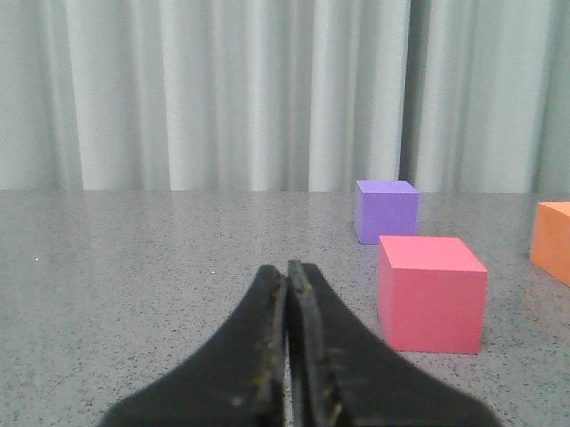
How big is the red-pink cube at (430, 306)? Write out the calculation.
True span ≈ 8.2 cm
Endpoints: (429, 351), (434, 237)
Apparent span = √((434 - 429)² + (351 - 237)²) = 114 px
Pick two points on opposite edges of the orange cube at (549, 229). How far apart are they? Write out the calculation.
True span ≈ 6.7 cm
Endpoints: (549, 202), (549, 273)
Apparent span = 273 - 202 = 71 px
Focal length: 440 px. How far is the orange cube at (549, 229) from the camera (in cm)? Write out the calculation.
Depth = focal length · true span / apparent span = 440 · 6.7 / 71 = 41.5 cm
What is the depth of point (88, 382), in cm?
26.6
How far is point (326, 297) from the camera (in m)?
0.097
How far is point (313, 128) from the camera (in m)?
0.705
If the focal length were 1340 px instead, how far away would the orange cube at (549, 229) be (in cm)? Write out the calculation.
Depth = focal length · true span / apparent span = 1340 · 6.7 / 71 = 126.5 cm
